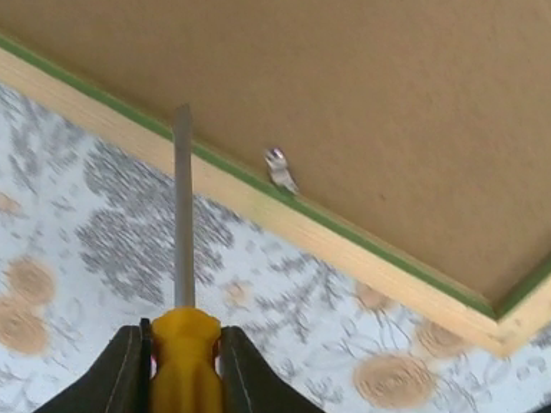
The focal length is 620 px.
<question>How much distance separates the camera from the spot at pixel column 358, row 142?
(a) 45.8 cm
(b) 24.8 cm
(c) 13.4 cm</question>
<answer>(b) 24.8 cm</answer>
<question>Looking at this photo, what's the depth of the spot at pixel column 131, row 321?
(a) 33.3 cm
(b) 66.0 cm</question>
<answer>(a) 33.3 cm</answer>
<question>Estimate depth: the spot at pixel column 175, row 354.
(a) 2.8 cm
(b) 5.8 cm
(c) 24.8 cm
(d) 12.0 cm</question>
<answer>(d) 12.0 cm</answer>
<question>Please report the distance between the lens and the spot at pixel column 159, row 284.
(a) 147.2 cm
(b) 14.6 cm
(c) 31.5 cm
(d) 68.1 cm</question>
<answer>(c) 31.5 cm</answer>
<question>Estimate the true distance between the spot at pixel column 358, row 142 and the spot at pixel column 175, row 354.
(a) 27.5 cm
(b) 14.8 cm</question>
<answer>(b) 14.8 cm</answer>
